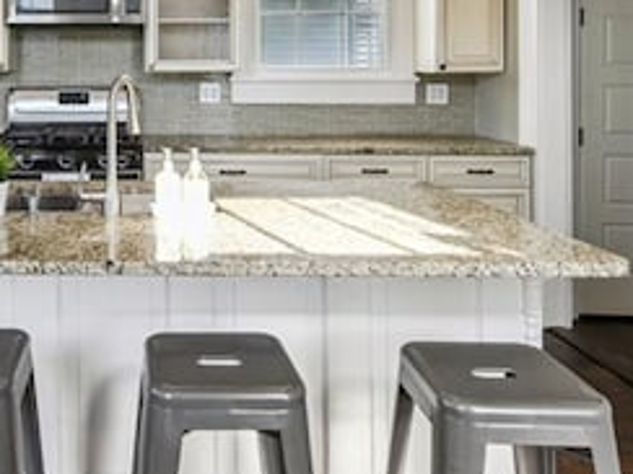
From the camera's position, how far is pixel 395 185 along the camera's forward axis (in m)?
2.78

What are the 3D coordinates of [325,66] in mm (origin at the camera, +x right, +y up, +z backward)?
(45, 974, -4786)

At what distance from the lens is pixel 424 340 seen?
6.96 feet

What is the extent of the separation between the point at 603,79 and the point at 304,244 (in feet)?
10.2

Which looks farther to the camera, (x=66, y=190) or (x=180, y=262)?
(x=66, y=190)

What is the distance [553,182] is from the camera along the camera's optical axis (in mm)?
4330

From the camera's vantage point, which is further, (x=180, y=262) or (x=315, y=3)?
(x=315, y=3)

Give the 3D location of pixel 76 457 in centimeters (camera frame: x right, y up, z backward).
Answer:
(-58, -53, -204)

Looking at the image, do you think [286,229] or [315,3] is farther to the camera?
[315,3]

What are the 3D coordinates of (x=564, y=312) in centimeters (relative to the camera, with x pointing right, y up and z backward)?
(116, -33, -460)

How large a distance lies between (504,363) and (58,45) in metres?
3.35

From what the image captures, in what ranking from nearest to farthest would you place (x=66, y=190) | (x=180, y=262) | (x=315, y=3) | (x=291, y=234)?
(x=180, y=262) → (x=291, y=234) → (x=66, y=190) → (x=315, y=3)

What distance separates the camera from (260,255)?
5.54ft

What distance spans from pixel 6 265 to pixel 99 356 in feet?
1.72

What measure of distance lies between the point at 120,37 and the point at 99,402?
2920mm

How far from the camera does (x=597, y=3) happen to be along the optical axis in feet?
14.4

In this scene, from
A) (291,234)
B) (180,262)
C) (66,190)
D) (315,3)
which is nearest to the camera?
(180,262)

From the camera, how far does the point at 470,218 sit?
2219 millimetres

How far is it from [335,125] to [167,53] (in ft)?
3.46

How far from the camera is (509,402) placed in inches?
65.8

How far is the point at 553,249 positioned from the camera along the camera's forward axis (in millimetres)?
1895

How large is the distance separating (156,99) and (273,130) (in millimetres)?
686

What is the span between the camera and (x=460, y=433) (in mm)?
1656
